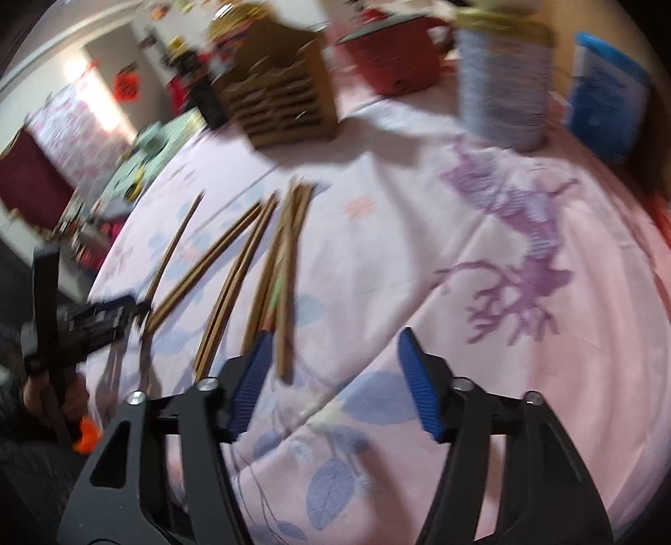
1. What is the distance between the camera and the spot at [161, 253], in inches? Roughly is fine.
I'd estimate 11in.
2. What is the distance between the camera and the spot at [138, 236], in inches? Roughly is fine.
I'd estimate 13in.
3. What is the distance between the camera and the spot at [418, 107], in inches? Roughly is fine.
I'd estimate 13in.
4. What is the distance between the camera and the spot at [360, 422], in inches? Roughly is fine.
I'd estimate 6in.
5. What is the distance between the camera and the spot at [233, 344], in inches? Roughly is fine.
I'd estimate 8in.
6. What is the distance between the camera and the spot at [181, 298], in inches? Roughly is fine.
I'd estimate 9in.
